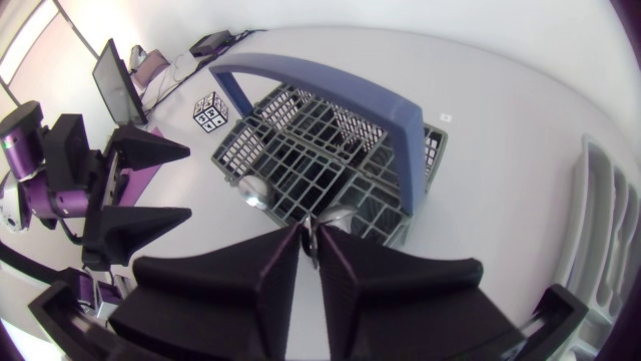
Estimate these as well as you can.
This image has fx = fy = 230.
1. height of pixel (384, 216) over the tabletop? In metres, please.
It's 0.122m up.
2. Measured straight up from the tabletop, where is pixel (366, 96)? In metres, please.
Its height is 0.211m.
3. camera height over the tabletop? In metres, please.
The camera is at 0.283m.
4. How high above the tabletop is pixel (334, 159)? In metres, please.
It's 0.120m up.
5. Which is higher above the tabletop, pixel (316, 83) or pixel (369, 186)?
Pixel (316, 83) is higher.
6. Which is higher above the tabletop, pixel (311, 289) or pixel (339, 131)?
It's pixel (339, 131).
